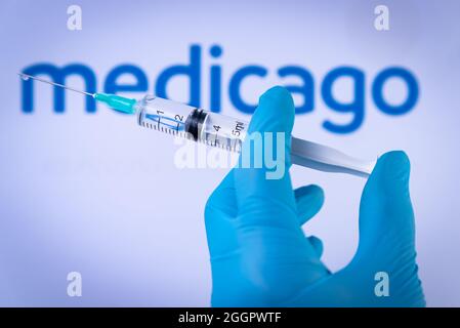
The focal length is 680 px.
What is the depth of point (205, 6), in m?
0.376
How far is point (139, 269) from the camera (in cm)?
36.5
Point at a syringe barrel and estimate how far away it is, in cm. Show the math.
Location: (192, 122)
Edge pixels: (136, 107), (244, 137)
Apparent size = sqrt((244 - 136)**2 + (137 - 107)**2) = 112 px
Actual size ~ 5.1 cm
Depth = focal length * actual size / apparent size = 680 * 5.1 / 112 = 31.0 cm
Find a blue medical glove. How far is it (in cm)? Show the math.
Location: (291, 255)
Edge pixels: (205, 212), (414, 257)
Apparent size = sqrt((414 - 205)**2 + (257 - 212)**2) = 214 px
Actual size ~ 8.9 cm
Depth = focal length * actual size / apparent size = 680 * 8.9 / 214 = 28.3 cm
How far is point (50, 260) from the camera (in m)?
0.373
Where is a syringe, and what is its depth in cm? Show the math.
Location: (219, 131)
Edge pixels: (19, 73), (370, 171)
Apparent size = sqrt((370 - 19)**2 + (171 - 73)**2) = 364 px
Actual size ~ 16.6 cm
Depth = focal length * actual size / apparent size = 680 * 16.6 / 364 = 31.0 cm
